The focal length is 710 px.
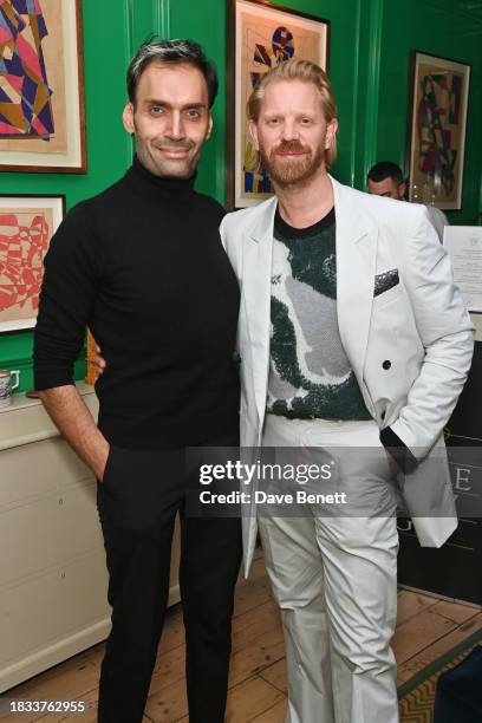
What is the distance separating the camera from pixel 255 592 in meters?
3.18

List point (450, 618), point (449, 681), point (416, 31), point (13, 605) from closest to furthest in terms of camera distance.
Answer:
point (449, 681), point (13, 605), point (450, 618), point (416, 31)

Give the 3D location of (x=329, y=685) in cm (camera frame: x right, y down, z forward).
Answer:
(26, 96, 208)

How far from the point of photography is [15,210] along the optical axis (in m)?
2.49

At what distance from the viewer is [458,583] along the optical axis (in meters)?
3.10

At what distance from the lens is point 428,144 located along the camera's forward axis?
4.80m

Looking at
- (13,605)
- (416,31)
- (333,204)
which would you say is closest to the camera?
(333,204)

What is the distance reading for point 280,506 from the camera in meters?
1.97

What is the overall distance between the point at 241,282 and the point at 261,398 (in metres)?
0.33

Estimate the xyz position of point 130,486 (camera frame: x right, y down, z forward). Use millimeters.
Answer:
(-281, 318, 1797)

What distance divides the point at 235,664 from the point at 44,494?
0.97 m

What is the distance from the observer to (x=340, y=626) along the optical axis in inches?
71.9

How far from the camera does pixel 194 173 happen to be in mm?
1897

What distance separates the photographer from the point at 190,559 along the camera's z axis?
1952mm

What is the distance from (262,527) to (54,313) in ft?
2.75

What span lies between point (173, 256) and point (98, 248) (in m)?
0.19

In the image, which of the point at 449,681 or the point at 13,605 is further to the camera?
the point at 13,605

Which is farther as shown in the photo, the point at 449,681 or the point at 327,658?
the point at 327,658

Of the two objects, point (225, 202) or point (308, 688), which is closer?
point (308, 688)

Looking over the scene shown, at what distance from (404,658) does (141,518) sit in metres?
1.44

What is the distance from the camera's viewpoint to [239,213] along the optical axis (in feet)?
6.72

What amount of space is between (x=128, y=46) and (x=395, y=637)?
8.46 ft

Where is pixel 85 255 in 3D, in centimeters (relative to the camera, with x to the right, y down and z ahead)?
(-38, -26, 172)
